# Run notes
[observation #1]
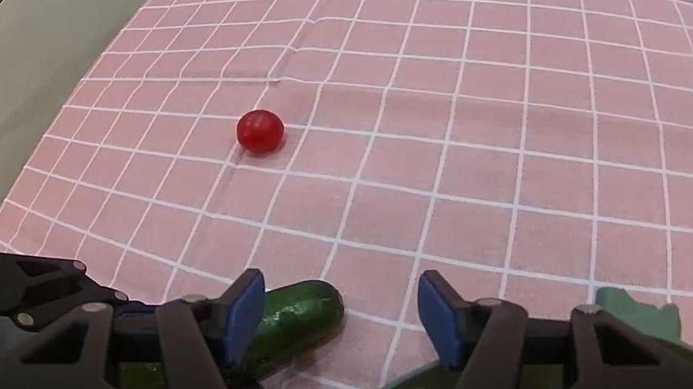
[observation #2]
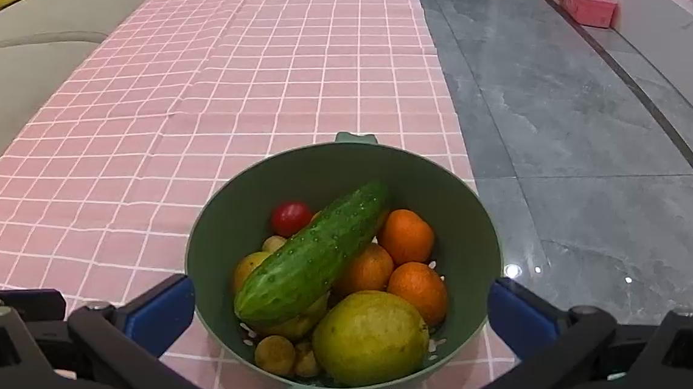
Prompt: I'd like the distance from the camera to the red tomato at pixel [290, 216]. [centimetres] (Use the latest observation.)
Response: About 33.9 centimetres

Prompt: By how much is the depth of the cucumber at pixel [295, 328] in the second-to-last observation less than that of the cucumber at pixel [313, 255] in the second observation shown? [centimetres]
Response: 5.4 centimetres

